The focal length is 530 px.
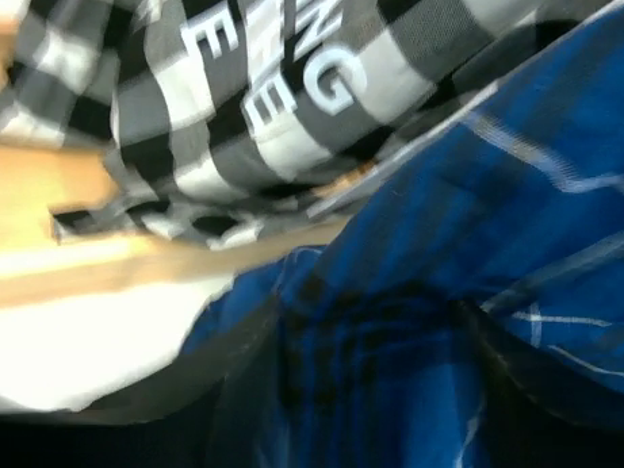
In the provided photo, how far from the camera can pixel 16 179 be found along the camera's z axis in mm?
423

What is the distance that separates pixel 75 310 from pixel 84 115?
159 mm

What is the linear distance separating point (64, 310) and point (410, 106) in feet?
0.915

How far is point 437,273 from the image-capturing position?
0.130 metres

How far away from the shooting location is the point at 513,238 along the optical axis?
0.404 feet

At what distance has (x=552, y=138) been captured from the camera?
10.7 cm

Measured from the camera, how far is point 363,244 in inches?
5.00

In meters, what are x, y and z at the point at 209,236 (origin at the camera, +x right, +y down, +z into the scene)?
(-0.058, 0.001, 0.312)

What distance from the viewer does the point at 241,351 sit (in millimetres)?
100

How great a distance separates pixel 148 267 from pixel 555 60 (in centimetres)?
32.8

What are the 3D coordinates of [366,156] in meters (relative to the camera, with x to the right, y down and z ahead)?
(0.031, -0.044, 0.296)

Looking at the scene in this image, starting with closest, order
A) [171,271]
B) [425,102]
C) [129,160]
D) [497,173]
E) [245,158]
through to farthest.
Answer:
[497,173], [425,102], [245,158], [129,160], [171,271]

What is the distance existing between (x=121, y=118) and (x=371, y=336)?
28.6cm

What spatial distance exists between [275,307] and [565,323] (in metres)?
0.075

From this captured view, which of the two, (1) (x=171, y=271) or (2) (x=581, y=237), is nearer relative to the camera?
(2) (x=581, y=237)

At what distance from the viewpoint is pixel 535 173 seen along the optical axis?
112mm

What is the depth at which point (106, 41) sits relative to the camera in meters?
0.438

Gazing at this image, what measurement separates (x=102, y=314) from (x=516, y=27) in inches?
12.78

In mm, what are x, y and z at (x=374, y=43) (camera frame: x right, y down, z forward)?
(28, -85, 234)

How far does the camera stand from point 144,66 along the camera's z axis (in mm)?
354

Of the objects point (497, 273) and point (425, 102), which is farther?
point (425, 102)

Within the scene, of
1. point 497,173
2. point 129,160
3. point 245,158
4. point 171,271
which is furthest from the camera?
point 171,271

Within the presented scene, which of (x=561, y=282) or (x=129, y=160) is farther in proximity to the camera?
(x=129, y=160)
